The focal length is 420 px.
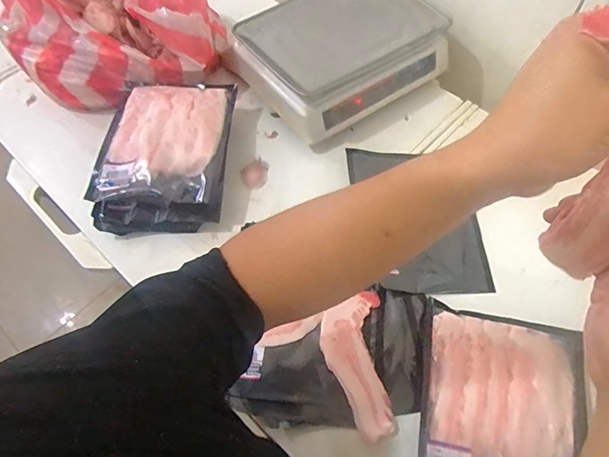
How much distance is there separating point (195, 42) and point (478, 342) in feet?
2.106

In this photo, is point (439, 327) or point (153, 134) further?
point (153, 134)

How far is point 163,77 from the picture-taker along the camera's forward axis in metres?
0.743

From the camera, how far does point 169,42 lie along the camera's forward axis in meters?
0.725

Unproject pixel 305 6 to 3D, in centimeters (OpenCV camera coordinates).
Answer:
(0.2, -40.5, 75.8)

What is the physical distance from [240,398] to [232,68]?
23.87 inches

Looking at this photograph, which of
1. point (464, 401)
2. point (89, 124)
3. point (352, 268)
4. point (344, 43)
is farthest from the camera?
point (89, 124)

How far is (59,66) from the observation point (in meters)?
0.731

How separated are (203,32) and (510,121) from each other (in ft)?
2.080

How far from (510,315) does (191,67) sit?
641 millimetres

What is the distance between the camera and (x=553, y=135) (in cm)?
21.6

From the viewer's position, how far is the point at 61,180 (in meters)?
1.072

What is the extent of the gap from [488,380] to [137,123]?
624mm

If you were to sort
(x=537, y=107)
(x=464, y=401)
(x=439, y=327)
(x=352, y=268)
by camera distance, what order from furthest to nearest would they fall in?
(x=439, y=327) → (x=464, y=401) → (x=352, y=268) → (x=537, y=107)

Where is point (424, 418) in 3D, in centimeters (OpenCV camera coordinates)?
(13.8, 21.8, 47.3)

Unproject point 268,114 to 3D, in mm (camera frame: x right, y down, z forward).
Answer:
(-66, -213, 781)

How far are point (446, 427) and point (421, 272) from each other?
20.1 centimetres

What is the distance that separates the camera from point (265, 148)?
2.414ft

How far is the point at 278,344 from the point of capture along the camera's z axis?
0.542 m

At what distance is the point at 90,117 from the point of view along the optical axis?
97.1 centimetres

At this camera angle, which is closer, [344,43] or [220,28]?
[344,43]

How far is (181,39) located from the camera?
718mm

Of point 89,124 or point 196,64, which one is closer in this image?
point 196,64
